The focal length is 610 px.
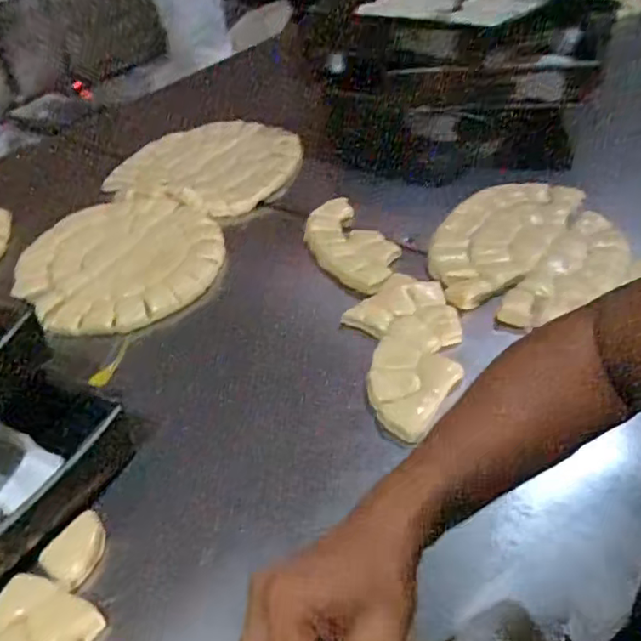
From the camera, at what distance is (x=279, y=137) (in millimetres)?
1147

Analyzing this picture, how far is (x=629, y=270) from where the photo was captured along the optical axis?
763mm

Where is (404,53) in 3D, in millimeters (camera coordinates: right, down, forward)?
(101, -323, 744)

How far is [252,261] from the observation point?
861 mm

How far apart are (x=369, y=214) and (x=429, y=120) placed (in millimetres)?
177

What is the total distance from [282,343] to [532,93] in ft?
2.041

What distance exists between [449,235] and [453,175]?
0.190 meters

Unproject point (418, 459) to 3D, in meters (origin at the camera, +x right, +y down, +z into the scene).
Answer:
(0.058, 0.082, 0.364)

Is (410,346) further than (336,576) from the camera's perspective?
Yes

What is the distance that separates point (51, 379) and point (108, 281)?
19.1 centimetres

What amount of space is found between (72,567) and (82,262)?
0.464m

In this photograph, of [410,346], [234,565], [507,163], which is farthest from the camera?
[507,163]

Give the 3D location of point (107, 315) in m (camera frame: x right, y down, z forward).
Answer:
(-0.270, -0.006, 0.778)

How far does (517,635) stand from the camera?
1.554 ft

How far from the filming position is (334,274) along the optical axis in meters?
0.811

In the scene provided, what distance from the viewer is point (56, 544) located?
54.2 centimetres

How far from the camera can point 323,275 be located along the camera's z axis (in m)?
0.806

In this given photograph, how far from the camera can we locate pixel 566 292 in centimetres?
74.5

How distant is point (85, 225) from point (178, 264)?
0.637 ft

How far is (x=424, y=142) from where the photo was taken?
0.919 m

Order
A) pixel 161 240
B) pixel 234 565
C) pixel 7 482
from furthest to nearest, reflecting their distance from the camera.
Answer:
pixel 161 240 > pixel 7 482 > pixel 234 565

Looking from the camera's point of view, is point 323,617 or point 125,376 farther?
point 125,376

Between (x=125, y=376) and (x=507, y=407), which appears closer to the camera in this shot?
(x=507, y=407)
